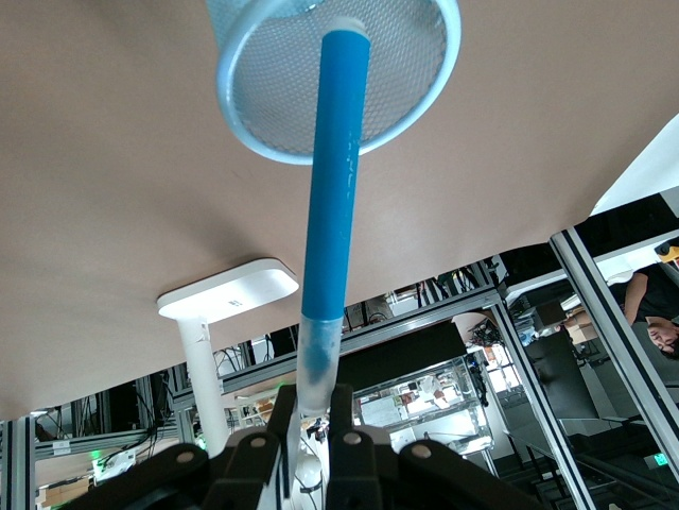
(1) Does the spot at pixel 174,192 appear deeper in the image than the spot at pixel 214,272?
Solution: No
(2) Is it more than 7 inches from the camera to the spot at pixel 482,79?
Solution: Yes
(3) Can you tell how far the spot at pixel 54,322 is from the camera (inches)?
Solution: 18.9 inches
(4) The spot at pixel 276,164 nearer to the lens than the spot at pixel 226,230?
Solution: Yes
(5) the depth at the spot at pixel 400,199 (inches)?
Solution: 18.1 inches
